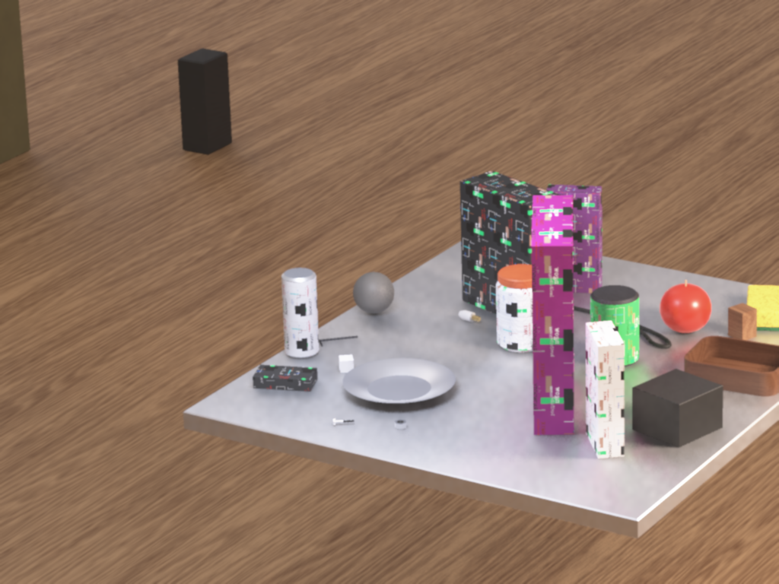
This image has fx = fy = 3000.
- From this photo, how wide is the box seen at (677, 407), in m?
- 0.13 m.
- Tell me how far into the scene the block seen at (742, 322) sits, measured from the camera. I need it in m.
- 4.66 m.
